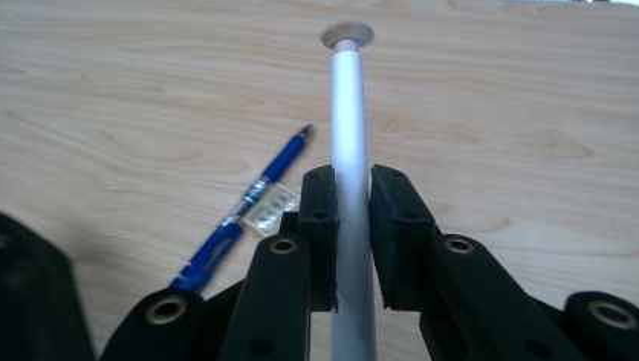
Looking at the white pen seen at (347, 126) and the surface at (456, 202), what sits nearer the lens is the white pen seen at (347, 126).
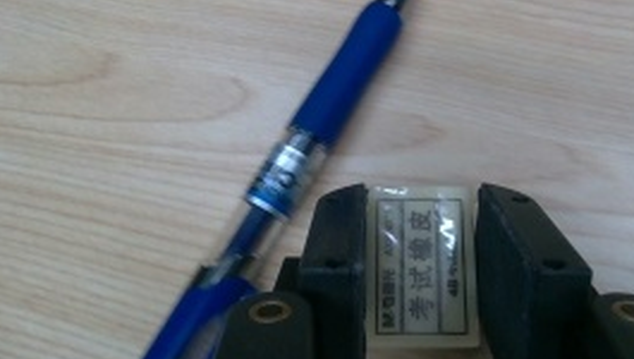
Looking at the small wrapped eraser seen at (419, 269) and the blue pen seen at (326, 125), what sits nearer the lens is the small wrapped eraser.
